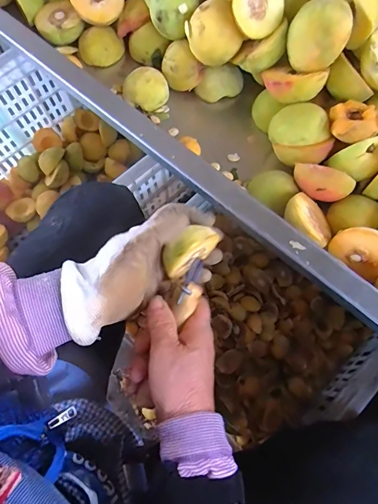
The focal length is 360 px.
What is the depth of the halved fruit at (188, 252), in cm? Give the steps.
Opposite edges: (164, 272), (215, 229)
Physical span ~ 6.1 cm
Span in pixels = sqrt((215 - 164)**2 + (272 - 229)**2) = 67 px
Depth = focal length * physical span / span in pixels = 360 * 6.1 / 67 = 32.8 cm
